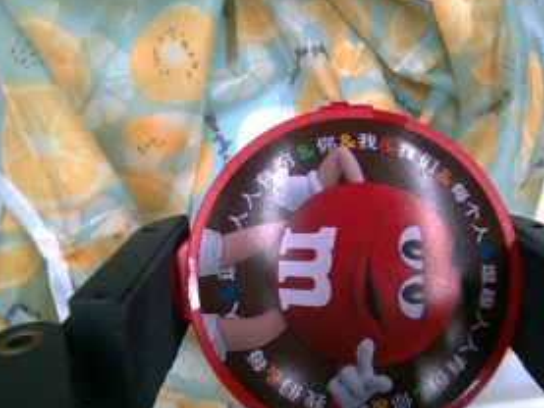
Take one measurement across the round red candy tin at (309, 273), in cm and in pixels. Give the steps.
True span ≈ 6.2 cm
Opposite edges: (189, 273), (519, 273)
Span in pixels = 519 - 189 = 330 px
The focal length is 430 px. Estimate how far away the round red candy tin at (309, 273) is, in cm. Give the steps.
Distance from the camera = focal length * true span / span in pixels = 430 * 6.2 / 330 = 8.1 cm
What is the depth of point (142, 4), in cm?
19.8
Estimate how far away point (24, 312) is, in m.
0.155
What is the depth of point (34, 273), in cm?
16.0
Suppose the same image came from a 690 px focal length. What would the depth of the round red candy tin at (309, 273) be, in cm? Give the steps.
Distance from the camera = focal length * true span / span in pixels = 690 * 6.2 / 330 = 13.0 cm
